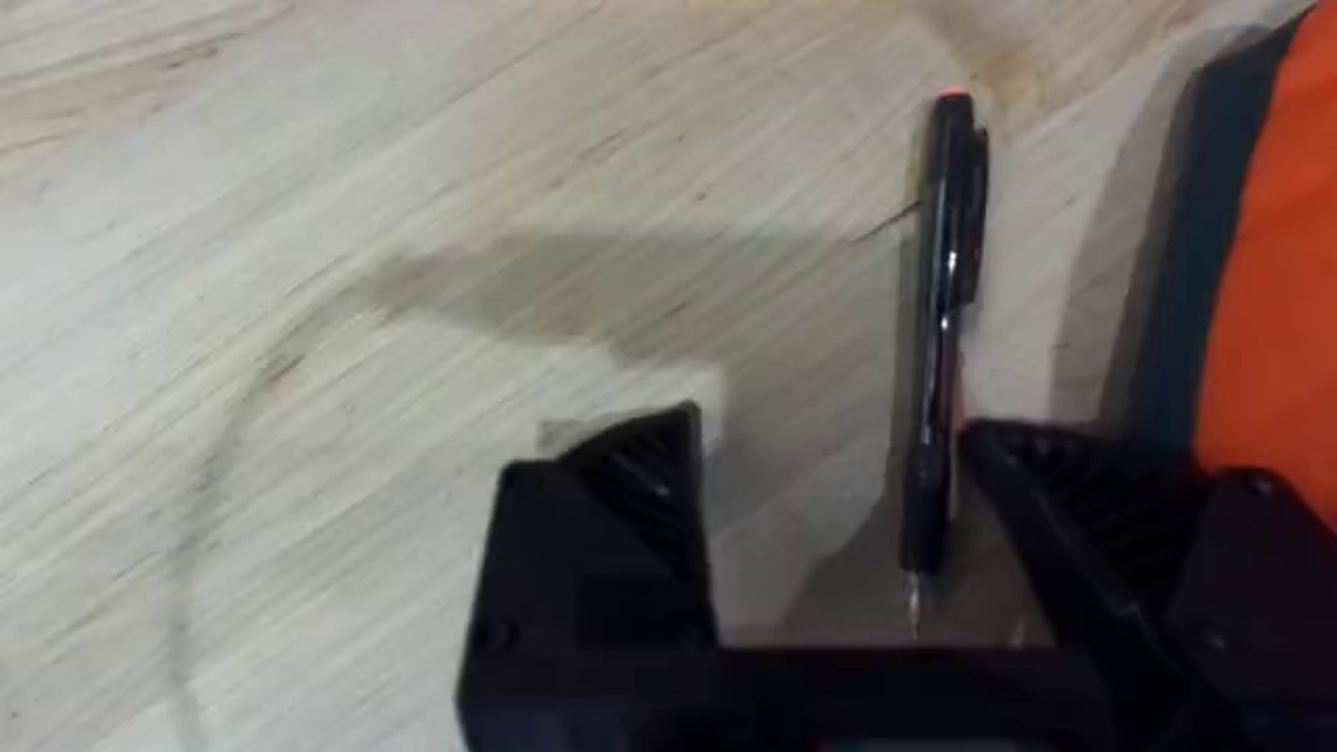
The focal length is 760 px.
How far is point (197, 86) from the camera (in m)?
0.204
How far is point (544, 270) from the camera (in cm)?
20.6
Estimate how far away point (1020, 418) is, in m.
0.208
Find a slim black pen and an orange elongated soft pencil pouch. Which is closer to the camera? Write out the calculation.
Slim black pen: at (941, 356), depth ≈ 20.1 cm
Orange elongated soft pencil pouch: at (1279, 232), depth ≈ 17.1 cm
Depths: 17.1 < 20.1
Closer: orange elongated soft pencil pouch
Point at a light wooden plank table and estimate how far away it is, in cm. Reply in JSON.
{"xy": [379, 168], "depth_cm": 20.5}
